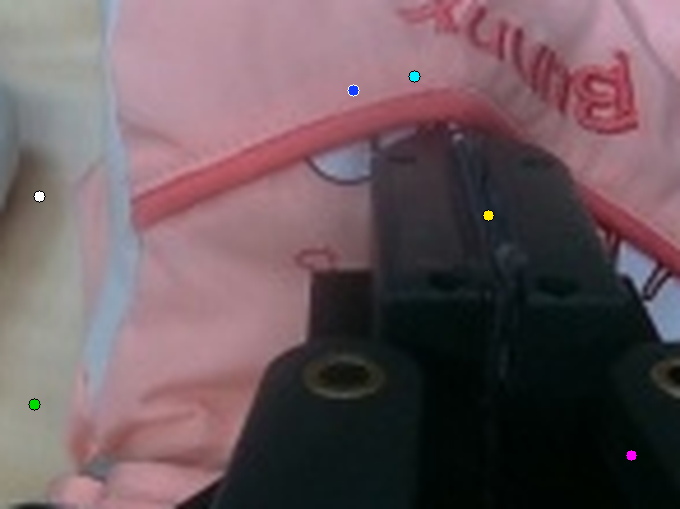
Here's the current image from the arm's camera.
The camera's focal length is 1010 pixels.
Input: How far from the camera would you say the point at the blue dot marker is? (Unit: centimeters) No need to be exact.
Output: 13cm
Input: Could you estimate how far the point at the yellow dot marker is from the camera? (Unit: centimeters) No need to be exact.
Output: 9cm
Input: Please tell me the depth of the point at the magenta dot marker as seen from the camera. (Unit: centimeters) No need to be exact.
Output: 7cm
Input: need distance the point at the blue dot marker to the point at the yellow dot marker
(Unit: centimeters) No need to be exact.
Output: 4cm
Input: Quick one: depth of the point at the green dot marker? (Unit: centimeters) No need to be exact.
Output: 20cm
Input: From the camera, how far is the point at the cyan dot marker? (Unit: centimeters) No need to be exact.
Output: 13cm
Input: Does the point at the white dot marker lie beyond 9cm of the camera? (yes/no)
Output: Yes
